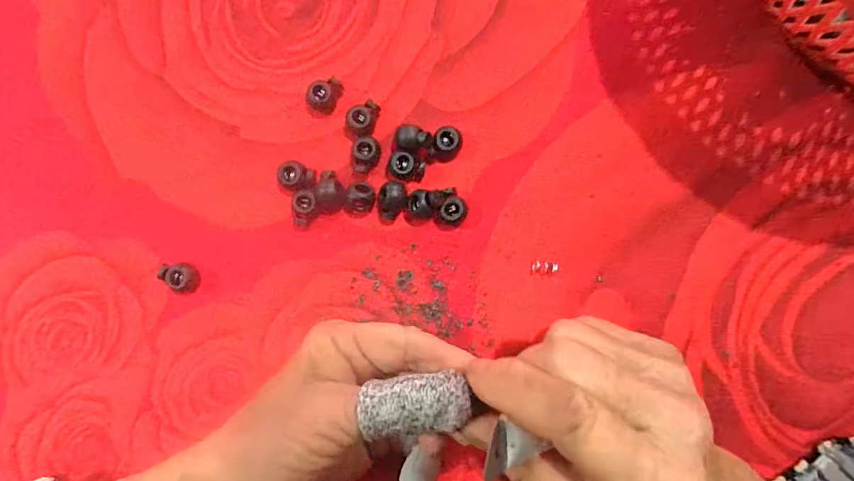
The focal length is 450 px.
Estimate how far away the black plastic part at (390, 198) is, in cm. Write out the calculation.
Opposite edges: (391, 180), (391, 222)
Real span ~ 2.2 cm
Span in pixels = 222 - 180 = 42 px
Distance = focal length * real span / span in pixels = 450 * 2.2 / 42 = 23.6 cm
